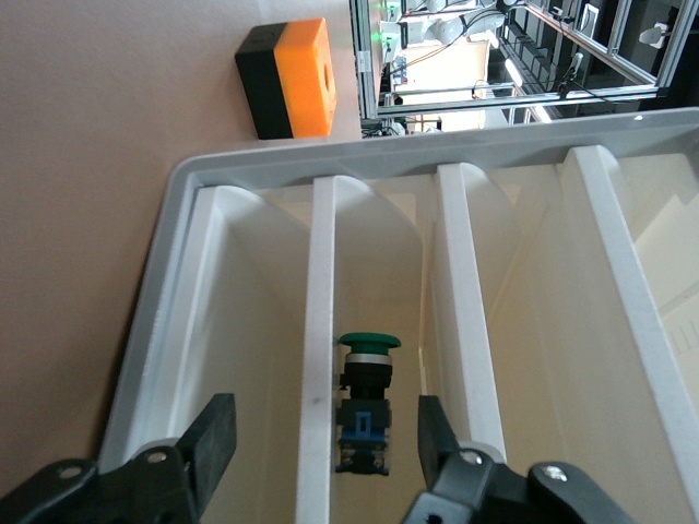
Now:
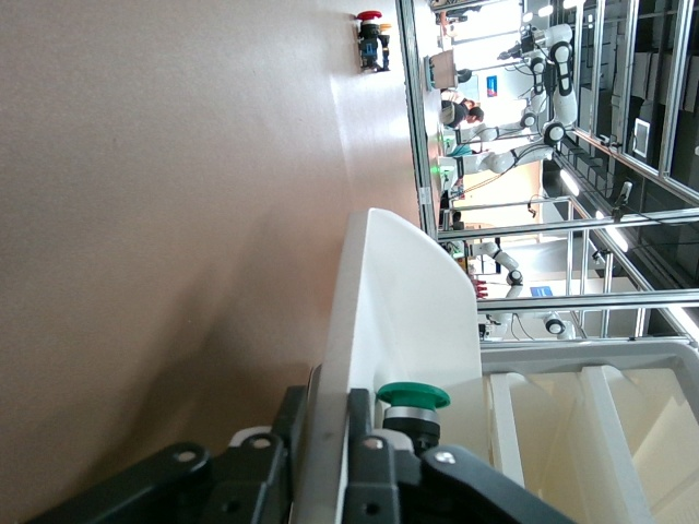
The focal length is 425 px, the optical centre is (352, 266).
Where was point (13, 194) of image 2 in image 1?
out of view
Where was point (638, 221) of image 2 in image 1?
[583, 97]
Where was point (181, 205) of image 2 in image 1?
out of view
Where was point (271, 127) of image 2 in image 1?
out of view
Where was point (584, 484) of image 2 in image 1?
[546, 316]
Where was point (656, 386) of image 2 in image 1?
[656, 184]
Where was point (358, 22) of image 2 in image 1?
out of view
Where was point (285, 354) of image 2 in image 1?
[102, 118]
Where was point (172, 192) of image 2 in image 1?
out of view
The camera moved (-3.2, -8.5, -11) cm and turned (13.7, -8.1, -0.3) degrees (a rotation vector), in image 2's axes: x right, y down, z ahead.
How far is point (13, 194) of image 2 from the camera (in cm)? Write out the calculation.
In image 1: out of view, so can't triangulate
Depth: about 13.1 cm
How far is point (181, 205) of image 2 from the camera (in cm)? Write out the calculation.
In image 1: out of view, so can't triangulate
Depth: about 21.1 cm
